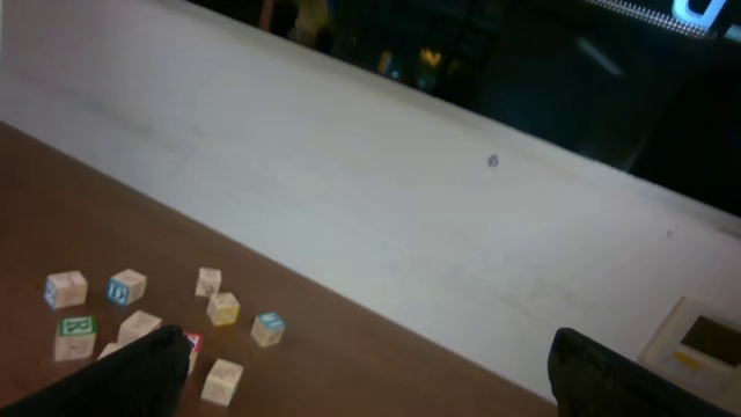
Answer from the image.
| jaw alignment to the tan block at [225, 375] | left 6.0 inches / down 10.1 inches |
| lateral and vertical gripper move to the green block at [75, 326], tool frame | left 11.9 inches / down 7.9 inches |
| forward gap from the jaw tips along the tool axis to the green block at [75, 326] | 8.8 inches |
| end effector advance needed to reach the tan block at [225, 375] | 8.4 inches |
